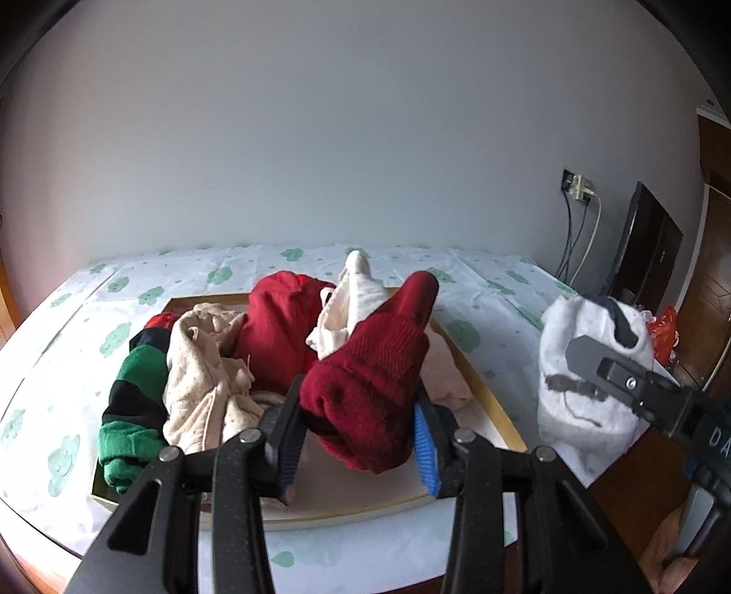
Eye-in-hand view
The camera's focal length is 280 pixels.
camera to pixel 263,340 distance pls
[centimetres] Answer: 20.3
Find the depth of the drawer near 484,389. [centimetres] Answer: 21.3
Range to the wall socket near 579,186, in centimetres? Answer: 58.5
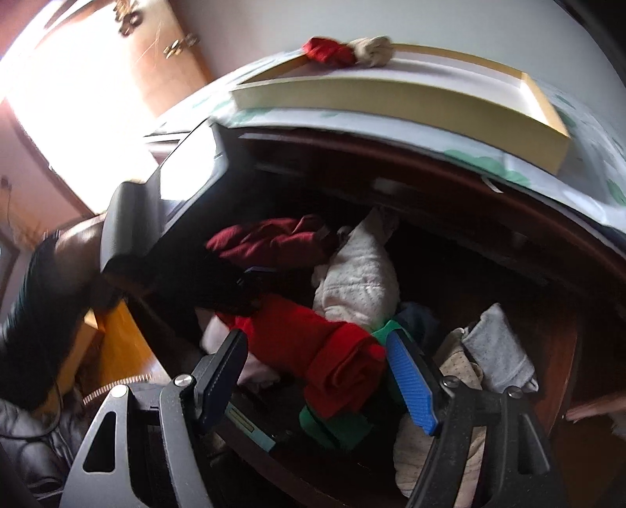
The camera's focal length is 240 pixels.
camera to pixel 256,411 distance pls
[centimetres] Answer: 15.7
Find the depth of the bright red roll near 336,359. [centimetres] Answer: 14.7
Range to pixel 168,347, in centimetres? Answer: 17.7
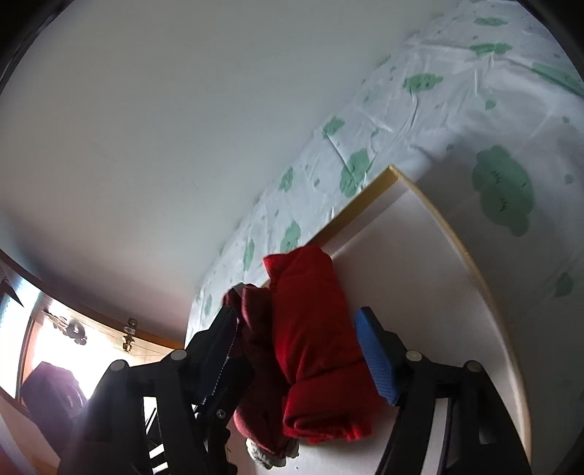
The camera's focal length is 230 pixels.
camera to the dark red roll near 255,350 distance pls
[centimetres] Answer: 14.9
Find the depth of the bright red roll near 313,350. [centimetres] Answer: 12.6
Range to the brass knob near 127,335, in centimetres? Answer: 73.7
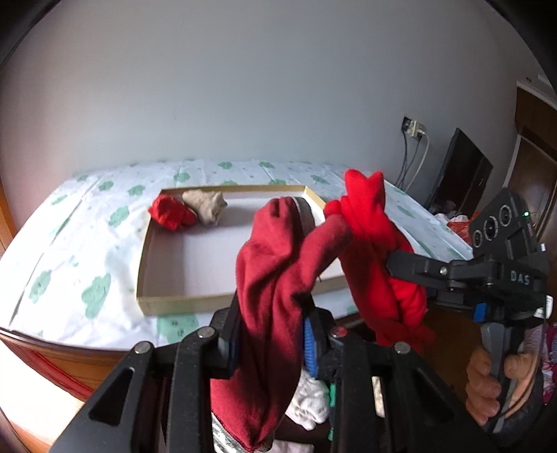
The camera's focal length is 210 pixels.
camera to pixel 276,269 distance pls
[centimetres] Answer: 9.9
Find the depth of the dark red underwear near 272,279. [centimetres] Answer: 9.8
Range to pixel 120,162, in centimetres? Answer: 50.8
